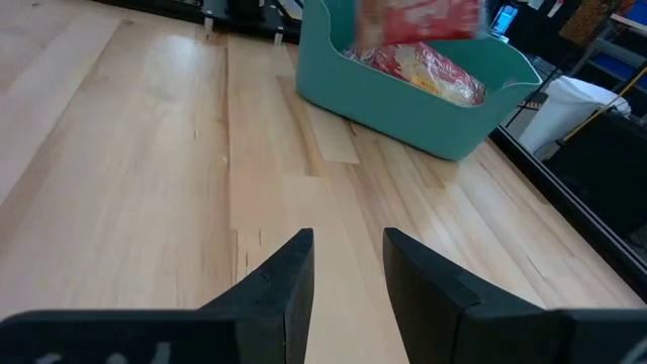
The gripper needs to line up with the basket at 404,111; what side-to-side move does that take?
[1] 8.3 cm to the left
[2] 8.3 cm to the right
[2] 8.3 cm to the right
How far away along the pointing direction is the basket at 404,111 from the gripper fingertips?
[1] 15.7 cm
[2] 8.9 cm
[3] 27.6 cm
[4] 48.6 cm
[3] 27.6 cm
